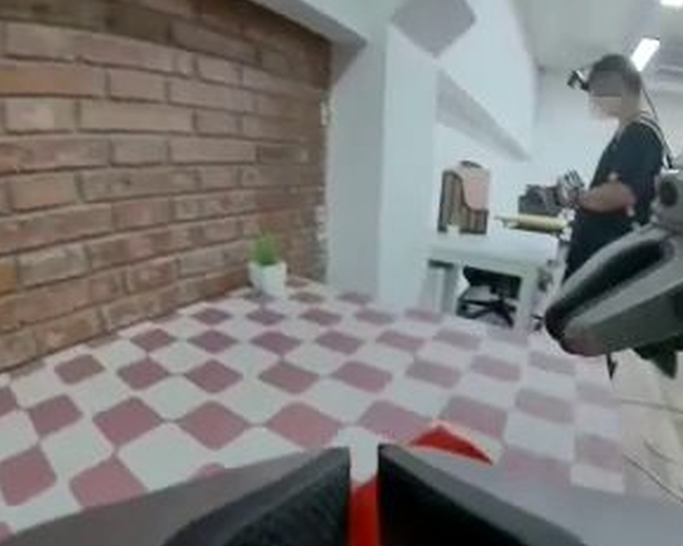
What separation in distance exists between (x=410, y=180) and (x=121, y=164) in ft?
2.829

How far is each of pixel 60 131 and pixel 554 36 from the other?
17.982 feet

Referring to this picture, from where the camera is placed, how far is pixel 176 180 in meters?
0.681

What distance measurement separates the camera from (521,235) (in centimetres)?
188.7

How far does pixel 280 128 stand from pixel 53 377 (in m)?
0.751

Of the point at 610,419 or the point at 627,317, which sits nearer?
the point at 627,317

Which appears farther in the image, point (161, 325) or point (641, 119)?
point (641, 119)

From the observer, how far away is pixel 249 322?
690 millimetres

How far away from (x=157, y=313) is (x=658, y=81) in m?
6.659

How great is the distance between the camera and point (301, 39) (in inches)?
34.87

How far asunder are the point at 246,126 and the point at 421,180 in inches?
26.53

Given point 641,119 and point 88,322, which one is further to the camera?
point 641,119

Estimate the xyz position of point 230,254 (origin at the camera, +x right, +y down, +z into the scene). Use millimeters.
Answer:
(-266, -45, 837)

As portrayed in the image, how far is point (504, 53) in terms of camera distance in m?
2.517

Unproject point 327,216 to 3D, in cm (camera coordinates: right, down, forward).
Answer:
(-4.6, -18.3, 114.3)

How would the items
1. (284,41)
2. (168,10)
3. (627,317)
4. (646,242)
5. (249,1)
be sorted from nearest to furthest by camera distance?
1. (627,317)
2. (646,242)
3. (168,10)
4. (249,1)
5. (284,41)

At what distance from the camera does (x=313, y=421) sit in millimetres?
423

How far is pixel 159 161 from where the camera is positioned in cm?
64.2

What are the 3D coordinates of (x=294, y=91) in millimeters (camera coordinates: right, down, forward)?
(-131, -494, 908)

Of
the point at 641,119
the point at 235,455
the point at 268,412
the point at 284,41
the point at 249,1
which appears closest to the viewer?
the point at 235,455

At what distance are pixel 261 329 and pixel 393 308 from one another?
29.4 centimetres

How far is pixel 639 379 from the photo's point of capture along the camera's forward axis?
69.44 inches

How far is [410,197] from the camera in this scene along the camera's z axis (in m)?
1.183
